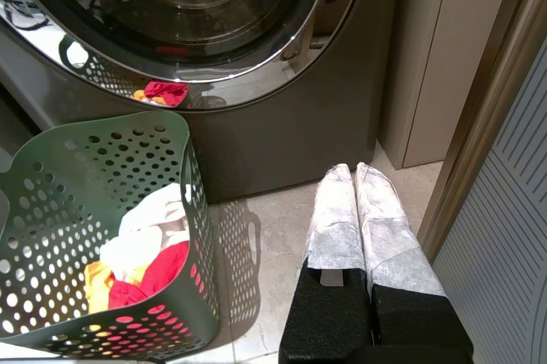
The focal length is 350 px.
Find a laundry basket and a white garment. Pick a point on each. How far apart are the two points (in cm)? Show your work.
Laundry basket: pixel (93, 164), depth ~ 66.8 cm
White garment: pixel (154, 224), depth ~ 71.9 cm
Gap in the image plane ~ 15.1 cm
Depth gap = 71.9 - 66.8 = 5.1 cm
Distance = sqrt(gap in the image plane**2 + depth gap**2) = sqrt(15.1**2 + 5.1**2) = 15.9 cm
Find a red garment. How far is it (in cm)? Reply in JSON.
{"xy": [171, 92], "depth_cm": 60.1}
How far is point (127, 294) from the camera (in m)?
0.589
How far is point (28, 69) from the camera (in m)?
0.528
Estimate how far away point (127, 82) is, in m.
0.567
